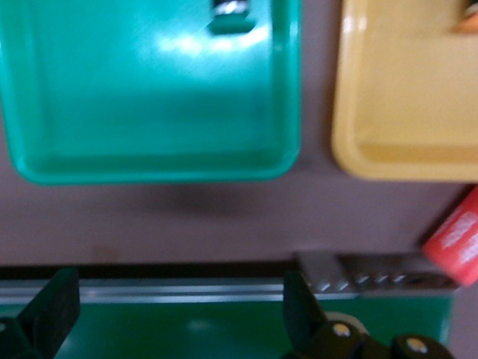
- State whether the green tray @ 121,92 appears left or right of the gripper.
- Left.
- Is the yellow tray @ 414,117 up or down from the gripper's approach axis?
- Up.
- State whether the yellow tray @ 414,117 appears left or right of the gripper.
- Right.
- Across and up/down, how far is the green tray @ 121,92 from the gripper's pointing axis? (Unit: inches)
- Left: 2.5 in, then up: 3.8 in.
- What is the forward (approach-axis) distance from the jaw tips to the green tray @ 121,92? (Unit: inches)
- 6.2 in.
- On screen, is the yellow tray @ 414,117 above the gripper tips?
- Yes.
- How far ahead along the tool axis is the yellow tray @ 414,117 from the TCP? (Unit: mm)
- 147 mm.
